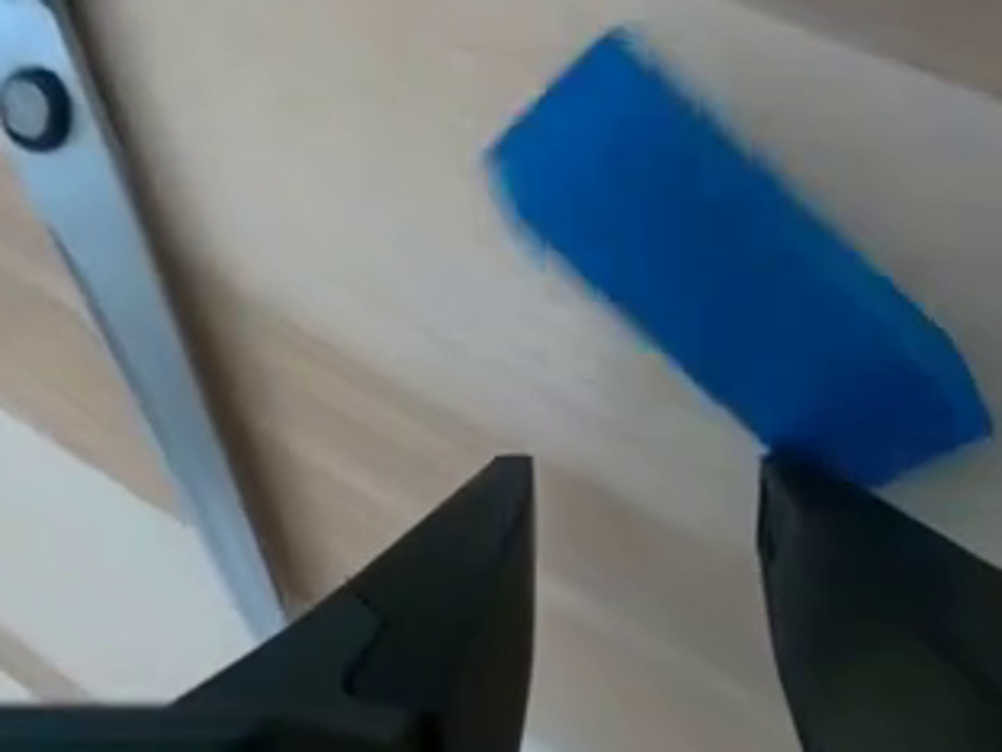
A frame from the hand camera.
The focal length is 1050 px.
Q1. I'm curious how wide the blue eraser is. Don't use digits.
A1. two centimetres

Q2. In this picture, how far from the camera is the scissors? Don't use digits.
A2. thirteen centimetres

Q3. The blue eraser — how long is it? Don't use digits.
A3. five centimetres

